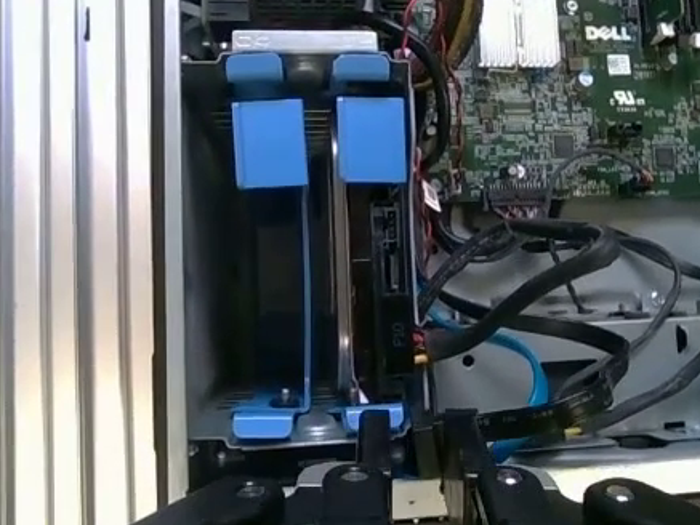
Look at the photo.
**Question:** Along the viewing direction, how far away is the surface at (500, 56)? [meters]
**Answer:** Around 0.331 meters

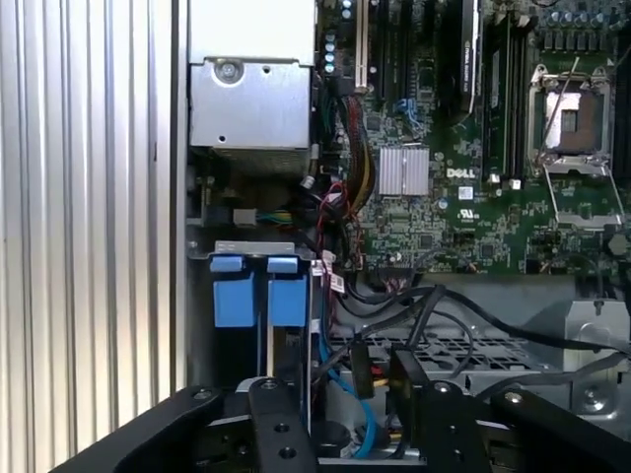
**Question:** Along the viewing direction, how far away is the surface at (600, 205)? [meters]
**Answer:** Around 0.361 meters

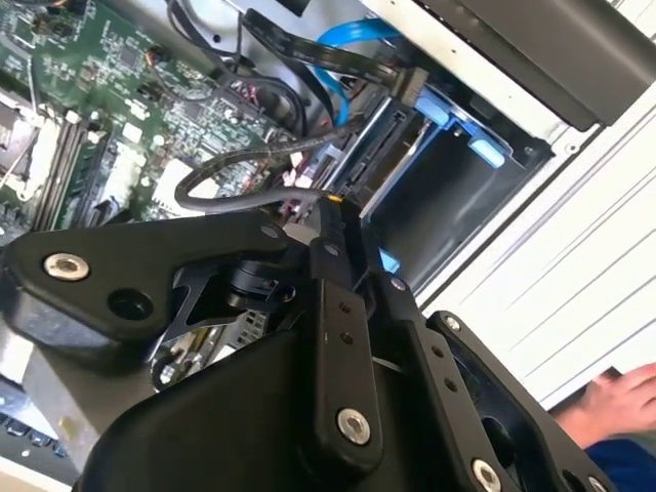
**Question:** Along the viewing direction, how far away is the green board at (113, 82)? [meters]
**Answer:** Around 0.315 meters

